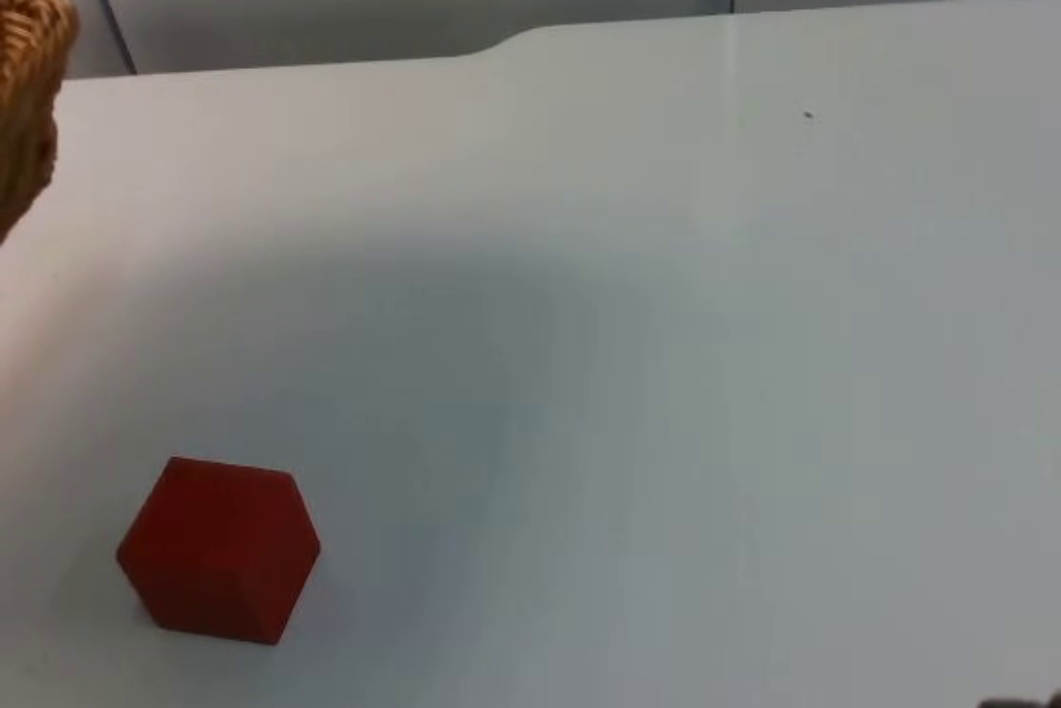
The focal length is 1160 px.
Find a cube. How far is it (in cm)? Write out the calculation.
Location: (219, 550)
Edges: (126, 536), (314, 564)
Span in the image = √((314 − 126)² + (564 − 536)²) = 190 px
Physical span ≈ 7.2 cm
Depth = focal length × physical span ÷ span in the image = 1160 × 7.2 ÷ 190 = 44.0 cm
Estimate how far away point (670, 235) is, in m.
0.60
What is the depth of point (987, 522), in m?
0.47
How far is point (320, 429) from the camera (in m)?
0.52
